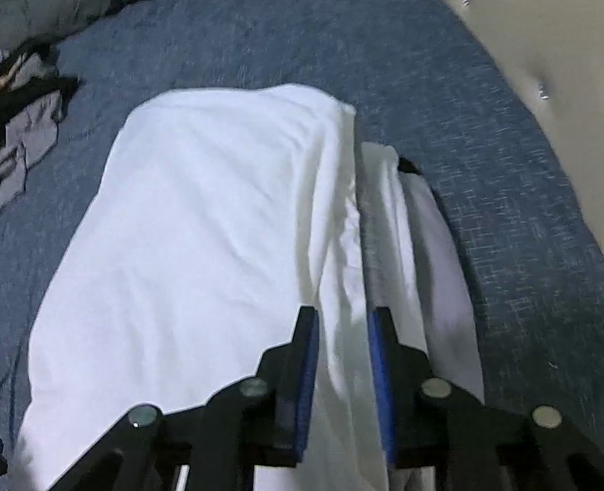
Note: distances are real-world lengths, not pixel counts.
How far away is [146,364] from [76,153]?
0.469 meters

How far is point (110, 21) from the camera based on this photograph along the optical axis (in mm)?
640

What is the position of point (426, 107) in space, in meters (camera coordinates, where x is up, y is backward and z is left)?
(0.149, -0.358, -0.131)

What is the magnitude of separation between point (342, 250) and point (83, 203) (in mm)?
419

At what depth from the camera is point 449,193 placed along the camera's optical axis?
0.312m

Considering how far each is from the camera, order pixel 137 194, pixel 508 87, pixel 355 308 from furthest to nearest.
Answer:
pixel 508 87, pixel 137 194, pixel 355 308

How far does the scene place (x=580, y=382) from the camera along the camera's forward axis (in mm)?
213

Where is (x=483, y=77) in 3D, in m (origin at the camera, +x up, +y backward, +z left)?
(0.192, -0.349, -0.201)

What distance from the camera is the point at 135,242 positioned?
21.6 cm

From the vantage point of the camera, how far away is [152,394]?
152 millimetres

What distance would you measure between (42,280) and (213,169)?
14.21 inches

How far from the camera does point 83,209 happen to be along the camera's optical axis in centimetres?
43.4

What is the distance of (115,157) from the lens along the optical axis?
0.930 feet

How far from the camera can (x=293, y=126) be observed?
8.42 inches

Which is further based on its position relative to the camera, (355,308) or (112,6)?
(112,6)

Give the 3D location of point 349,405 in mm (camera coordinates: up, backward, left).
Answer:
(-59, -125, -16)

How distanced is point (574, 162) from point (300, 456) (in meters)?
0.342

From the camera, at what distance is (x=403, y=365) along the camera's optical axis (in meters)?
0.086

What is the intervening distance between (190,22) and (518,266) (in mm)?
649

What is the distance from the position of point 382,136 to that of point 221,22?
1.297 ft

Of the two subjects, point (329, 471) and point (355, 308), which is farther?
point (355, 308)

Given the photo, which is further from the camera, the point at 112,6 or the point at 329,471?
the point at 112,6

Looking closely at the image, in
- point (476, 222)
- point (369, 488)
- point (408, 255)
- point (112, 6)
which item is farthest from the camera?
point (112, 6)
